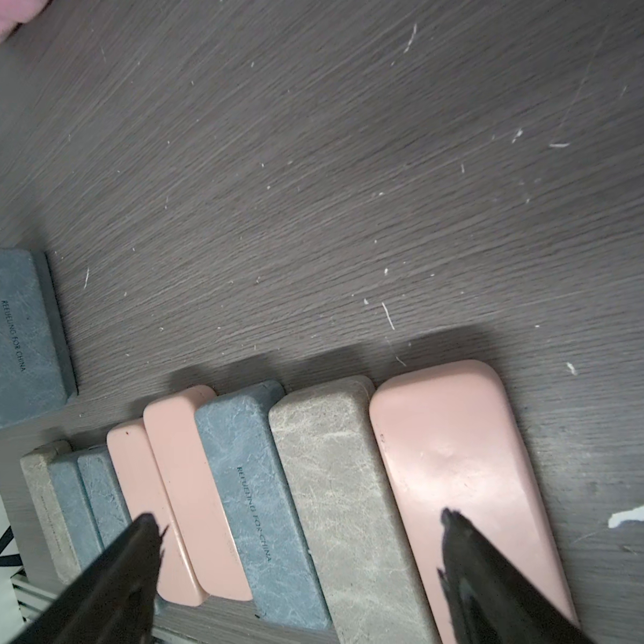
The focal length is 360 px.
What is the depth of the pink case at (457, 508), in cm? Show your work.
Physical size ≈ 7.0 cm
Endpoints: (405, 525), (536, 484)
Size in the image = sqrt((536 - 405)^2 + (525 - 484)^2) = 137 px
Depth = focal length * physical size / size in the image = 360 * 7.0 / 137 = 18.4 cm
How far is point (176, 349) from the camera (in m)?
0.327
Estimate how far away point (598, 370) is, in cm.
16.9
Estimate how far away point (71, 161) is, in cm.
35.6
